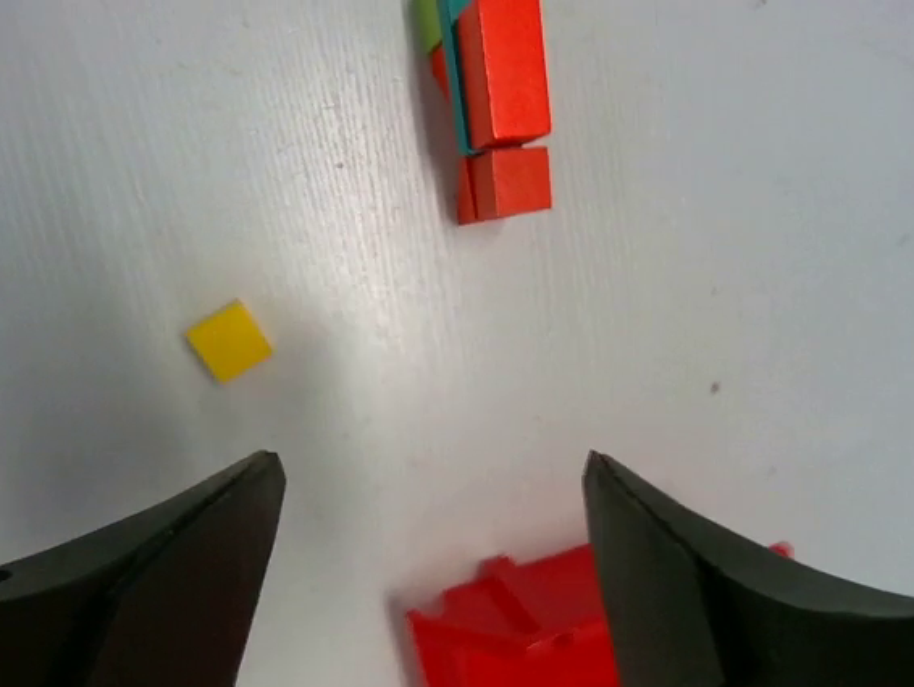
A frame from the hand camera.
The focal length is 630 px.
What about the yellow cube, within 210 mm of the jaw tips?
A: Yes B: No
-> A
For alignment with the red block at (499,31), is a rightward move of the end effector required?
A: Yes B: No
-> A
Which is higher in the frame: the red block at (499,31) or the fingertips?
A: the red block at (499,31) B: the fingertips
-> A
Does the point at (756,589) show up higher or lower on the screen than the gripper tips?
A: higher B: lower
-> B
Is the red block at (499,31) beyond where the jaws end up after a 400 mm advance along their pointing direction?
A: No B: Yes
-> A
